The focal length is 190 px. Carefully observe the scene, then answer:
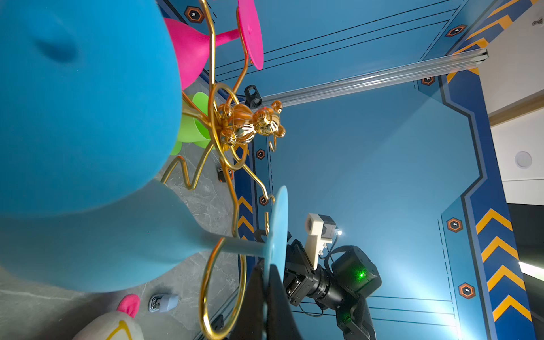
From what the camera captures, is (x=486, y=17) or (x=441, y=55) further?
(x=441, y=55)

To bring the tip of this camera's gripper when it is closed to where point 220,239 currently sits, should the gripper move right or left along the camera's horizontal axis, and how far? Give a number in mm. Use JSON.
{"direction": "left", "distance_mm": 26}

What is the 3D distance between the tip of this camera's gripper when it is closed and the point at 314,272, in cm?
29.3

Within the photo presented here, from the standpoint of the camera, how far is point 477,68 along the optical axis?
0.678 meters

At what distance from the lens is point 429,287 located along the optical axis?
647 millimetres

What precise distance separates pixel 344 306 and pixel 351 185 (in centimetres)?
46.6

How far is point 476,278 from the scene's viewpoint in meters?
0.616

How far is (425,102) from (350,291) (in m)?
0.717

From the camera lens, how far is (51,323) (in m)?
0.252

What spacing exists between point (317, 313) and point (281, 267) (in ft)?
2.575

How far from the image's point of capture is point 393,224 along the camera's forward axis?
2.287 feet

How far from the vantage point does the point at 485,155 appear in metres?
0.644

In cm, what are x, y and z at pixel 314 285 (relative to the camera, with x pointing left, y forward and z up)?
(-8.8, 34.0, -19.9)

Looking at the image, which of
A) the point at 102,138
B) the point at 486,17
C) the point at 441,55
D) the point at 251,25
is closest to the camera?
the point at 102,138

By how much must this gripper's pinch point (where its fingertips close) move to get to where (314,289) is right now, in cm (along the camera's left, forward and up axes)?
(-9.1, 25.3, -15.9)

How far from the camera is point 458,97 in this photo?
0.682 meters

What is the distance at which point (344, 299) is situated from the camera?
0.370 metres

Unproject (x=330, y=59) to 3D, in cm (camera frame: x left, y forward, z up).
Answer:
(-22.0, 64.5, 34.1)

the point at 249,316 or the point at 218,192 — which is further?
the point at 218,192

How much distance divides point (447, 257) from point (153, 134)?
921 mm

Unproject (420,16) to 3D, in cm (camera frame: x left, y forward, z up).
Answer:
(-41.7, 51.1, 37.6)

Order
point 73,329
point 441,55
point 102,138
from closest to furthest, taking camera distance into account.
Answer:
point 102,138, point 73,329, point 441,55

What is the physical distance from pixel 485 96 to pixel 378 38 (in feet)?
1.630

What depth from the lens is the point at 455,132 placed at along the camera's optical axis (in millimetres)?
674

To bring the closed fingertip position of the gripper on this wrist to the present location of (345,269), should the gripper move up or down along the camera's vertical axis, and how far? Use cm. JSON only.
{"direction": "down", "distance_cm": 12.8}

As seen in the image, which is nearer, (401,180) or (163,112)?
(163,112)
